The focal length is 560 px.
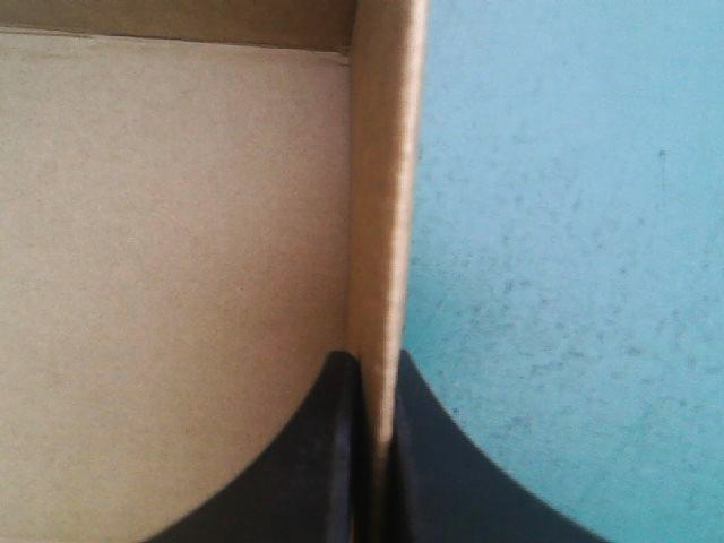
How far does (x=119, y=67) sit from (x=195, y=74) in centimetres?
2.4

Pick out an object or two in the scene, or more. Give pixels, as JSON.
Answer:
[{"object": "box", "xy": [379, 170]}]

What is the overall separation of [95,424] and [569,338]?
0.167m

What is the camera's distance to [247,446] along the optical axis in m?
0.193

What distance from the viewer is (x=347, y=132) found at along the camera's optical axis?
0.608 ft

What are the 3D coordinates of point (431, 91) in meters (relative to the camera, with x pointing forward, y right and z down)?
(0.195, 0.025, -0.054)

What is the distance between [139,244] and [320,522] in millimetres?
144

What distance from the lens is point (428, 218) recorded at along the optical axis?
0.197 metres

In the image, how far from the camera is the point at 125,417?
191 millimetres

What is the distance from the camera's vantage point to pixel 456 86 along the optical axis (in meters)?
0.195

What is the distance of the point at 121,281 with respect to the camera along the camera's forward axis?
0.186 m

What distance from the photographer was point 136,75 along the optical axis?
0.180 m

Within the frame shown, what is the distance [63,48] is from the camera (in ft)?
0.586

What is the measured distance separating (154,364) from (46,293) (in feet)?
0.138

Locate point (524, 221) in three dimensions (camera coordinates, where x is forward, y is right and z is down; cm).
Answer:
(19.8, 5.8, -0.9)
